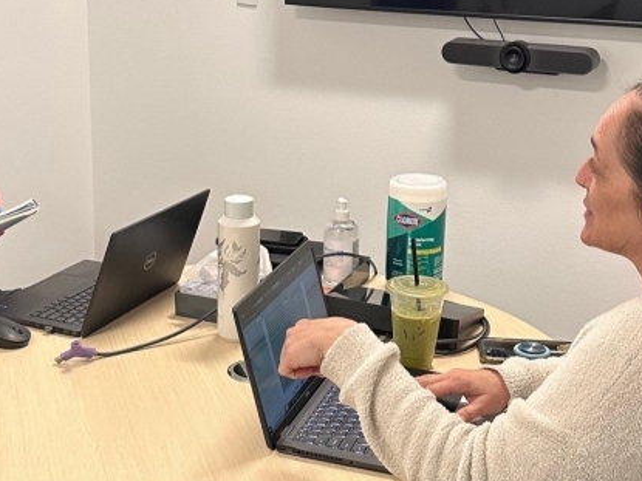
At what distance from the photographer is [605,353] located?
1.17 metres

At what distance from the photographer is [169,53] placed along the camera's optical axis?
3.34 metres

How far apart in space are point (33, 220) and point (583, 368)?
255 cm

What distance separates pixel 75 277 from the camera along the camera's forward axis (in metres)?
2.00

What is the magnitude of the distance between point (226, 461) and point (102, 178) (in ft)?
7.73

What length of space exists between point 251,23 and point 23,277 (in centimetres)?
107

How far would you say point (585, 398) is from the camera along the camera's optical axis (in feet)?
3.81

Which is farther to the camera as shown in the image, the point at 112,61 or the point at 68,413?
the point at 112,61

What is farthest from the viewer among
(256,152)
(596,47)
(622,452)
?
(256,152)

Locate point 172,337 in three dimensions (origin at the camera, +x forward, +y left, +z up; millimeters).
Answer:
(1738, 236, -155)

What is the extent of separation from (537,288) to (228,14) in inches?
46.7

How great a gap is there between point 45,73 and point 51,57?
0.17 feet

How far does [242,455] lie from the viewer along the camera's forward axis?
1.37 meters

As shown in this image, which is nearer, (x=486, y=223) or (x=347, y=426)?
(x=347, y=426)

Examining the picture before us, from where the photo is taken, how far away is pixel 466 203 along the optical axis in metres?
3.02

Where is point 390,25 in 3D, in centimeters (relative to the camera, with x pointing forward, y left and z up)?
(300, -19, 58)

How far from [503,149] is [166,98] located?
1073mm

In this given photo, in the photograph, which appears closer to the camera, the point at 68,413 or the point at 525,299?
the point at 68,413

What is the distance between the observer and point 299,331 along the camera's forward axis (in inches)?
53.5

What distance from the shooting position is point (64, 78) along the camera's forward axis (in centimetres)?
344

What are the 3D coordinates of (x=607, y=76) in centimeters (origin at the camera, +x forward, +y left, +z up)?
(277, -71, 40)

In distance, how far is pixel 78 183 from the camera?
3.57m

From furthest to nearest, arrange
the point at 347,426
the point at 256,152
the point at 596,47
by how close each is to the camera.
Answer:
the point at 256,152, the point at 596,47, the point at 347,426
